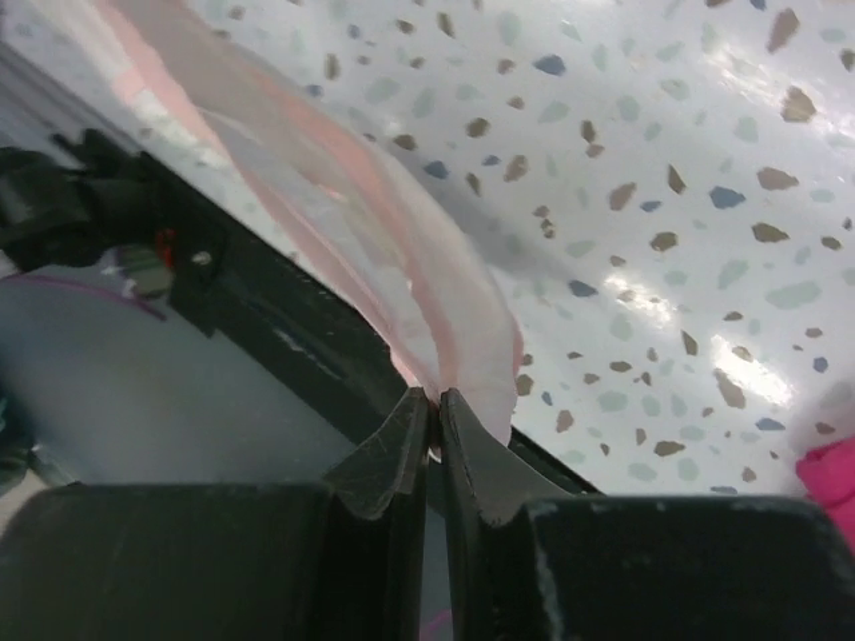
Input: How far must I push the gripper forward so the fingertips line up with the magenta cloth at pixel [826, 468] (m)? Just the number.
Output: 0.047
Input: Need the left-right offset of the magenta cloth at pixel [826, 468] wrt the fingertips. Give it in m.
Output: right 0.223
